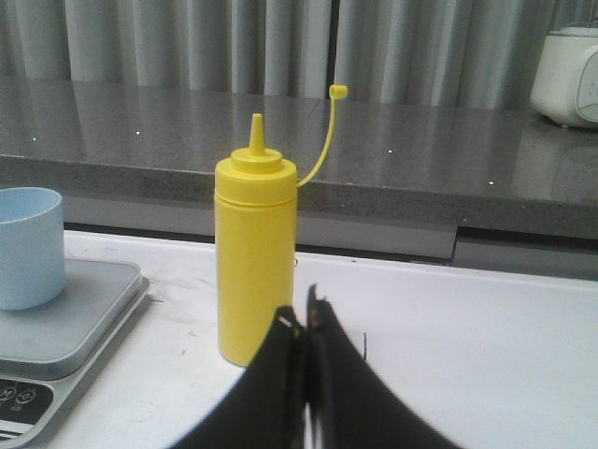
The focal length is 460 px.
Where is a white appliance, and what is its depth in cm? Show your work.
Location: (567, 64)
Opposite edges: (563, 27), (563, 126)
Size in the image = 126 - 27 = 99 px
Actual size ≈ 18.2 cm
Distance from the camera = focal length * actual size / size in the image = 460 * 18.2 / 99 = 84.6 cm
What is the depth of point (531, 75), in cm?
104.7
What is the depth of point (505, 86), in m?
1.05
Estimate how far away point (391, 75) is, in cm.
106.8
